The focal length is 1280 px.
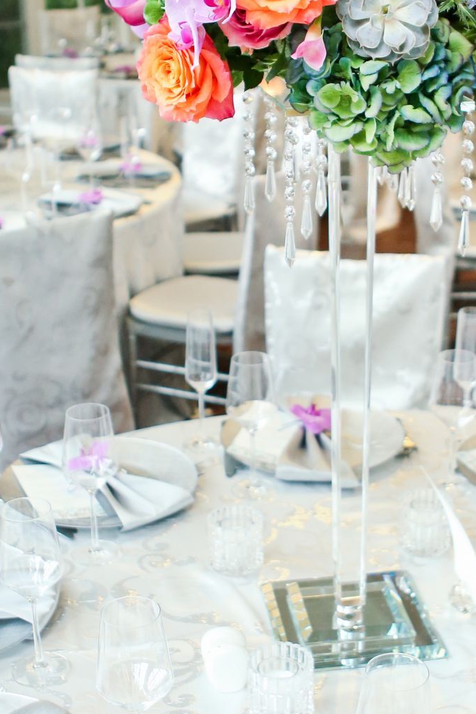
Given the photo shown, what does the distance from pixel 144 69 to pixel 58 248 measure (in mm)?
1565

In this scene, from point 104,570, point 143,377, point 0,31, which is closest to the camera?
point 104,570

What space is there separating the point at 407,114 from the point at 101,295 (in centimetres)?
180

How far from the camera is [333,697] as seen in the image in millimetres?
1592

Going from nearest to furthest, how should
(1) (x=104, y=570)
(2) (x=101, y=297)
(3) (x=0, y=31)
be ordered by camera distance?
1. (1) (x=104, y=570)
2. (2) (x=101, y=297)
3. (3) (x=0, y=31)

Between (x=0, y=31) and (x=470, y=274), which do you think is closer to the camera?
(x=470, y=274)

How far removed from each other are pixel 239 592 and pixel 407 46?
0.84 metres

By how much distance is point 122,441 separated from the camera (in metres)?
2.24

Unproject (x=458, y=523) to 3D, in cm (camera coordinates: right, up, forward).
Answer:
(29, -22, 165)

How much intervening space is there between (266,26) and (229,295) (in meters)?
2.67

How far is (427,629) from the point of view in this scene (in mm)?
1710

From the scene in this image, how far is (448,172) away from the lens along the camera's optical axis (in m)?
4.83

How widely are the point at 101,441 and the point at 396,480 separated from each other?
495 millimetres

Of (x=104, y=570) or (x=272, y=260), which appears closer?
(x=104, y=570)

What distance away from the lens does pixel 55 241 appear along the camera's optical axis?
2.98 m

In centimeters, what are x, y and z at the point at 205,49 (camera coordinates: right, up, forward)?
(-3, 33, 139)

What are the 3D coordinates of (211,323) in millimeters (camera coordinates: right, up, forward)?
(-45, 59, 2273)

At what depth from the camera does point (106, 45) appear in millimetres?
7262

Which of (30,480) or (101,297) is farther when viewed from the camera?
(101,297)

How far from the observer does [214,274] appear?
4.40 meters

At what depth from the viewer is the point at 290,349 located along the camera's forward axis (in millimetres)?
2755

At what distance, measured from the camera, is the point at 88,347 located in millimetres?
3120

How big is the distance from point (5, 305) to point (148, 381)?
136cm
